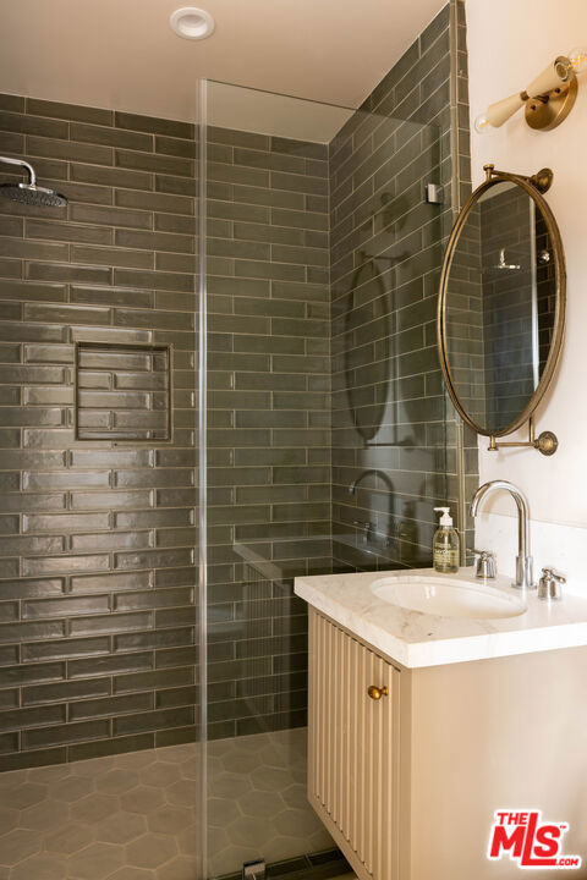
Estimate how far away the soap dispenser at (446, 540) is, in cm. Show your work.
Endpoints: (446, 506), (446, 573)
Real size ≈ 19.2 cm
Size in pixels = 573 - 506 = 67 px
Focal length ≈ 610 px
Depth = focal length * real size / size in pixels = 610 * 19.2 / 67 = 174.8 cm
